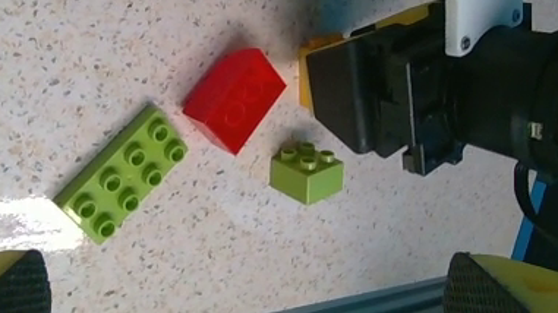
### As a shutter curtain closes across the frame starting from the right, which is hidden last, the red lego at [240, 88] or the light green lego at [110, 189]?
the light green lego

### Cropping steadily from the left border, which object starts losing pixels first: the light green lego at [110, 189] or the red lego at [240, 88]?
the light green lego

